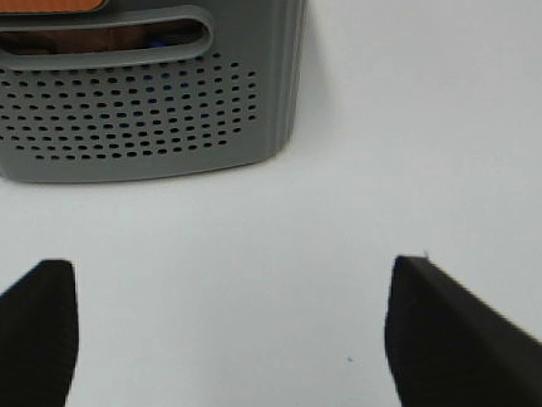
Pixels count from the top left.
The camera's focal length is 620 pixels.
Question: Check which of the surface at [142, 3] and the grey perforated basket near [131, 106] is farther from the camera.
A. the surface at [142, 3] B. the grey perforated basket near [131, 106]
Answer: B

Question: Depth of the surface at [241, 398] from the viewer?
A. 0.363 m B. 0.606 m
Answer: A

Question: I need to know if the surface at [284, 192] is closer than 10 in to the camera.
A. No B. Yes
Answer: A

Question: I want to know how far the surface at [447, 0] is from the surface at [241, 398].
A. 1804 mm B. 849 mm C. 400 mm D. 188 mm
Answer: C

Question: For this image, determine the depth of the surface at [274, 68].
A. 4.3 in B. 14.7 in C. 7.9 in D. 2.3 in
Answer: B

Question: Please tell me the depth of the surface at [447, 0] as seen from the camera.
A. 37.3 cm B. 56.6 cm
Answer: B

